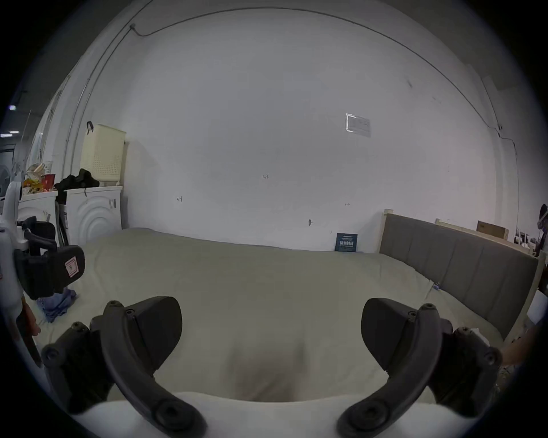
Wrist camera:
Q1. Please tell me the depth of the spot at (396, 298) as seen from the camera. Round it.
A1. 47 cm

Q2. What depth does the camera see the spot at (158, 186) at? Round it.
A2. 108 cm

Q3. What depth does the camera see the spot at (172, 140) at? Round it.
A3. 102 cm

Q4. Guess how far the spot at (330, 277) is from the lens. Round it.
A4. 68 cm

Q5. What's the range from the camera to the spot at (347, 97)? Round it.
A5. 96 cm

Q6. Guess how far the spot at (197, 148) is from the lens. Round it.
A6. 104 cm

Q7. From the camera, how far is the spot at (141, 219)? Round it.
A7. 111 cm

